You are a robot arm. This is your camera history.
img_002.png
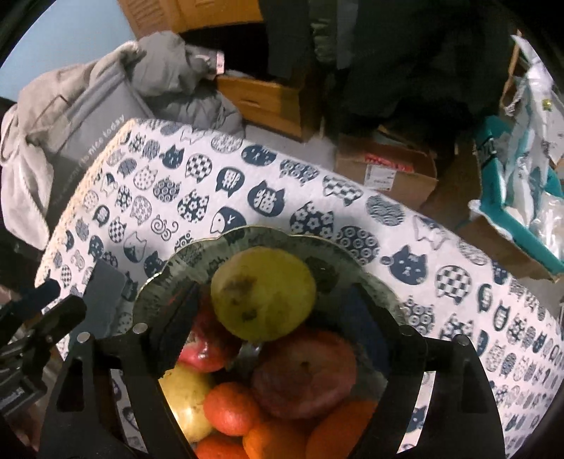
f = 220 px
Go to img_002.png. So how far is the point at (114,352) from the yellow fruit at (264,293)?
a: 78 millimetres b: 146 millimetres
a
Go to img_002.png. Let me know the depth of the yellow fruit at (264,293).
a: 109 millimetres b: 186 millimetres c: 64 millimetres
a
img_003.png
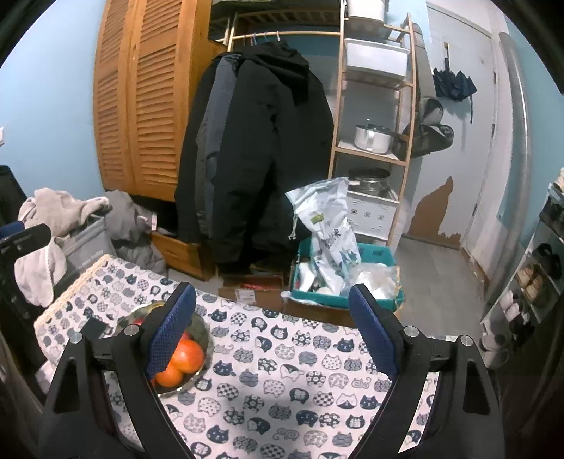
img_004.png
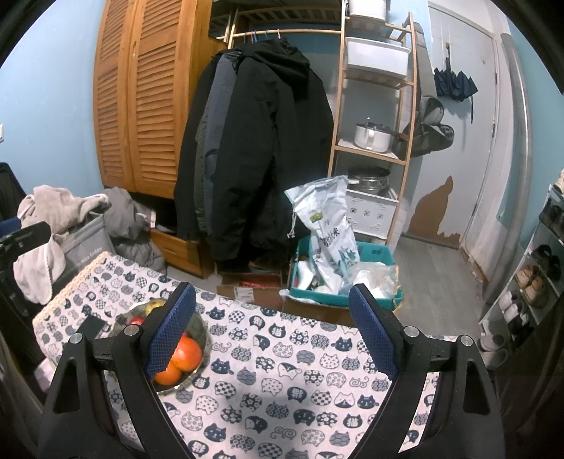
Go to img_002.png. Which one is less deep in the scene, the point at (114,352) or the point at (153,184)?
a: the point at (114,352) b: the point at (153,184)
a
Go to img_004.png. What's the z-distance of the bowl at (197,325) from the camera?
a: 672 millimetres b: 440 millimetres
b
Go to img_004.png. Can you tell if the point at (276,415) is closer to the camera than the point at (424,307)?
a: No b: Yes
b
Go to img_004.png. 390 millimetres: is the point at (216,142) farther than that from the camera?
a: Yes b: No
a
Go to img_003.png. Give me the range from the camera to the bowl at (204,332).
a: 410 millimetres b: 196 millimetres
a
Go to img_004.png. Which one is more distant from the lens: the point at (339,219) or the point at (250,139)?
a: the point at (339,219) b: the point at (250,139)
a
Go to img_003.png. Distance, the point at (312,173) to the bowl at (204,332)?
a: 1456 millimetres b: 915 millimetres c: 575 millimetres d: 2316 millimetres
c
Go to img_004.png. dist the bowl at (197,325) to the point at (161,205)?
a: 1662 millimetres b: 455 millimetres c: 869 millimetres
c
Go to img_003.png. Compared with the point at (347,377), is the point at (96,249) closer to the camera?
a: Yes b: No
b
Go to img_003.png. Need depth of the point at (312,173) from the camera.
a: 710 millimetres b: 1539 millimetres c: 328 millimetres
a
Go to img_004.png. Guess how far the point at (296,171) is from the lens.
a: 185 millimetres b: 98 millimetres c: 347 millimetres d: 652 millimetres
d
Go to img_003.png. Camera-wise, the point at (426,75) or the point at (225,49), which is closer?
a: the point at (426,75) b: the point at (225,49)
a
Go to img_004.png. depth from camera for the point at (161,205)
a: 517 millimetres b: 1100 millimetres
b
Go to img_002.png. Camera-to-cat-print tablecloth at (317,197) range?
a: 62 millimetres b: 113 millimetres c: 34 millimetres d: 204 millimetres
d
